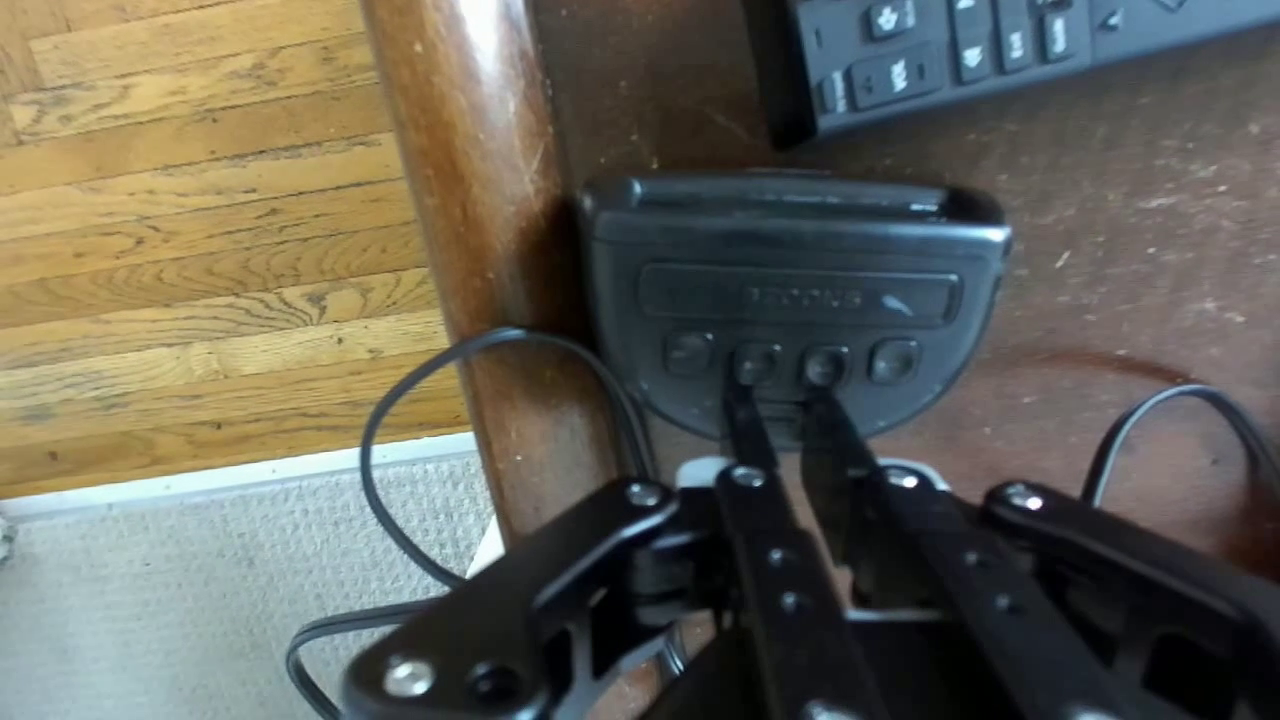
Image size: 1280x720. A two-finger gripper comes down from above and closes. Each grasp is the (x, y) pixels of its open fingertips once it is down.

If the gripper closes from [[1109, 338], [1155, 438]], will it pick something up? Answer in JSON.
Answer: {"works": true}

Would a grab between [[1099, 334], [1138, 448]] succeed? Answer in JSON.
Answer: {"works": true}

